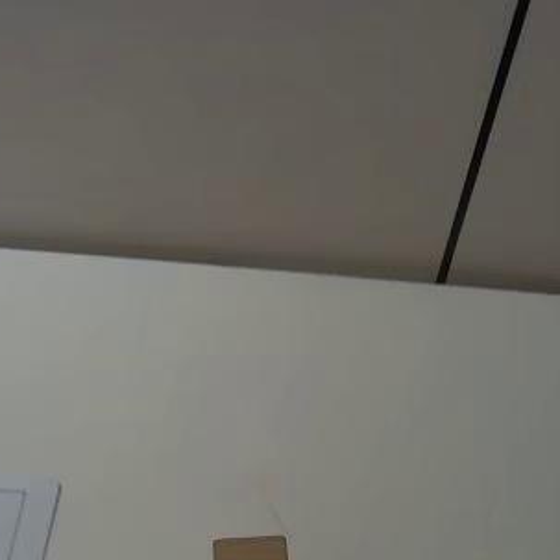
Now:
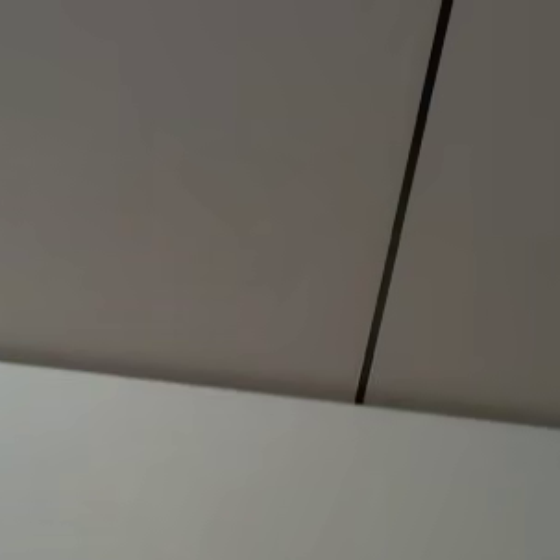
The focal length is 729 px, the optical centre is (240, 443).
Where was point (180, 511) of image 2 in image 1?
[259, 413]
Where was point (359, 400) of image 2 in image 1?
[441, 279]
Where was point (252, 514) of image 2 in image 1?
[337, 415]
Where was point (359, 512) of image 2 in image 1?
[453, 409]
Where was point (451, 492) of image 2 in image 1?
[552, 383]
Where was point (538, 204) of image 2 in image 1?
out of view
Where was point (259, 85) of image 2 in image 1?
out of view
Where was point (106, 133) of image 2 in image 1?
out of view
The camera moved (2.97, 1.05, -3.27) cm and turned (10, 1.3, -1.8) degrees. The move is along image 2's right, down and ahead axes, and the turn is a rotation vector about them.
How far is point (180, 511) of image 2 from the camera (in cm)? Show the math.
Same point in image 1: (259, 413)
Lens distortion: small
Without the rotation = (259, 413) rotated by (-10, -1.3, 1.8) degrees = (241, 541)
Parallax in x = 241 − 180 = 61 px
Pixels from centre = 241 − 240 = 1 px
Depth = (focal length × move right − pixels from centre × move ahead) ÷ parallax = (729 × 2.97 − 1 × (-3.27)) ÷ 61 = (2165.13 − (-3.27)) ÷ 61 = 2168.4 ÷ 61 = 35.5 cm
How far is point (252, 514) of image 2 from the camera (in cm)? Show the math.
Same point in image 1: (337, 415)
Lens distortion: small
Without the rotation = (337, 415) rotated by (-10, -1.3, 1.8) degrees = (320, 546)
Parallax in x = 320 − 252 = 68 px
Pixels from centre = 320 − 240 = 80 px
Depth = (focal length × move right − pixels from centre × move ahead) ÷ parallax = (729 × 2.97 − 80 × (-3.27)) ÷ 68 = (2165.13 − (-261.6)) ÷ 68 = 2426.73 ÷ 68 = 35.7 cm
